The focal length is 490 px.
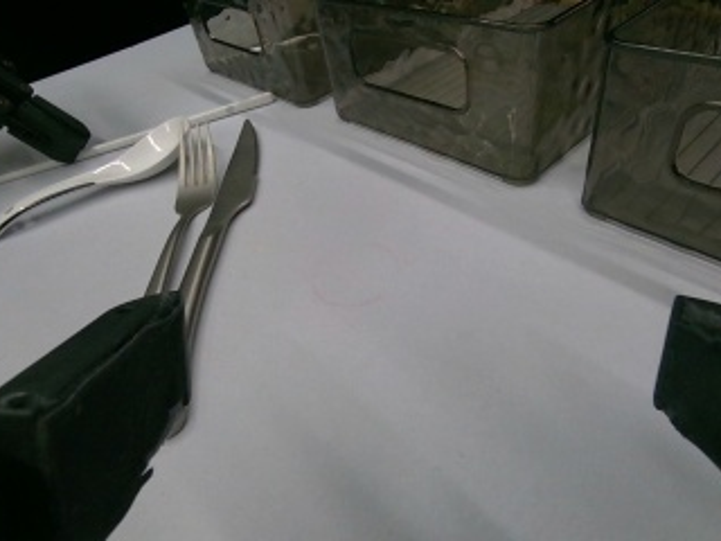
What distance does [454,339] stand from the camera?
0.607 feet

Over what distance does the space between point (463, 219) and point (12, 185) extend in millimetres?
315

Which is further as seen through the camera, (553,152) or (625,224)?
(553,152)

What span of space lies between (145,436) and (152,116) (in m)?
0.371

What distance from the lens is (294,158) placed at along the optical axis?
30.1cm

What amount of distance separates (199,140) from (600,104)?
0.777ft

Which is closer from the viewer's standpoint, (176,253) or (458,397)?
(458,397)

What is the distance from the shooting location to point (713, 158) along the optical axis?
22.7 cm

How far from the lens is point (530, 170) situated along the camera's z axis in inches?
9.36

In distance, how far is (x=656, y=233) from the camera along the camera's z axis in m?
0.200

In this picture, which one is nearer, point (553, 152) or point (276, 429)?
point (276, 429)

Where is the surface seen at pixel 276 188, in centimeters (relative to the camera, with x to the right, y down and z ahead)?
(-4.8, -4.7, 28.1)

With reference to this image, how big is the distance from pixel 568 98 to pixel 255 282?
0.172m

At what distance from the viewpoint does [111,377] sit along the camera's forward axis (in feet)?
0.221

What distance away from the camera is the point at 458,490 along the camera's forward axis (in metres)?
0.146

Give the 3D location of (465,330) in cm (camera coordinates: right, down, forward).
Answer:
(4.0, 2.3, 18.8)

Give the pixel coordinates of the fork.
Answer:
[181, 213]

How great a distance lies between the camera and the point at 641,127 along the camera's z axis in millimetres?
183
